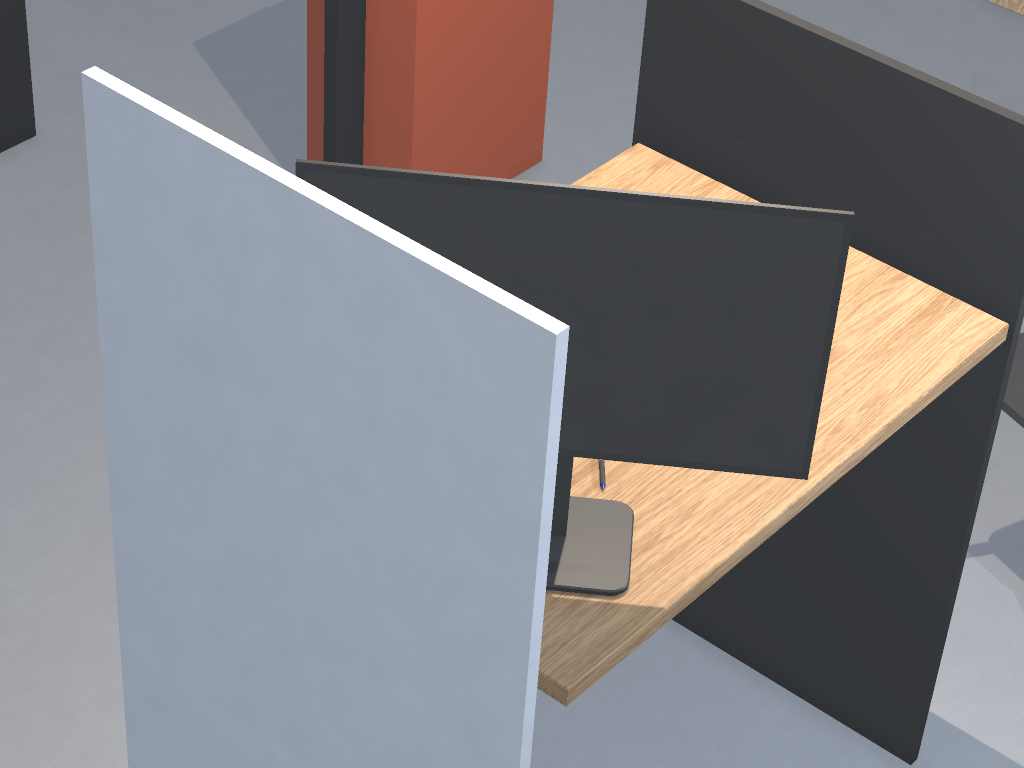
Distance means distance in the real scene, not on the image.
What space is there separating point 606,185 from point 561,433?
84.6cm

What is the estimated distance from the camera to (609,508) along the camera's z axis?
291.6cm

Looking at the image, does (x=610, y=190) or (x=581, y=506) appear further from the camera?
(x=581, y=506)

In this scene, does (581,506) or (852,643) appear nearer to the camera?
(581,506)

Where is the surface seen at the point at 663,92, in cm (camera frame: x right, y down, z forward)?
(23.1, -44.5, 353.3)

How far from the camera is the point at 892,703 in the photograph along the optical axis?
381.3cm

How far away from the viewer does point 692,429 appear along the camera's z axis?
2735 millimetres

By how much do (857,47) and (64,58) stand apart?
2.721 metres

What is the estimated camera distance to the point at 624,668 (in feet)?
13.097

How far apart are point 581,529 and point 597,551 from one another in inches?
1.72

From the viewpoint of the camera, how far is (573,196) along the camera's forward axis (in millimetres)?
2548

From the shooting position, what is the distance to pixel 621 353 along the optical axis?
2.675 metres

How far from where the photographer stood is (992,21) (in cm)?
587.8

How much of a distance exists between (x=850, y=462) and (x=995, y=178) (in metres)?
0.468

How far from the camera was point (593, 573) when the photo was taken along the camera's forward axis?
2.820 m

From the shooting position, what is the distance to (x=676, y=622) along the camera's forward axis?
4089 mm

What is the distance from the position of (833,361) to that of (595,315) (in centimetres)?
65.8

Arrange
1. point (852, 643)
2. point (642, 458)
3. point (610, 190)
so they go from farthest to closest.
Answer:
point (852, 643) > point (642, 458) > point (610, 190)

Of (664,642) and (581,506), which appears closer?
(581,506)

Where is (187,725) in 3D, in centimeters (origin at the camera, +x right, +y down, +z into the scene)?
(-43.9, 46.2, 312.7)

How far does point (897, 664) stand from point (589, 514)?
1.050m

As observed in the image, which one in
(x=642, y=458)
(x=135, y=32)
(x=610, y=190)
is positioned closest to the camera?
(x=610, y=190)

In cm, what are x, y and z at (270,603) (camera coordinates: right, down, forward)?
(-29.7, 27.0, 284.2)
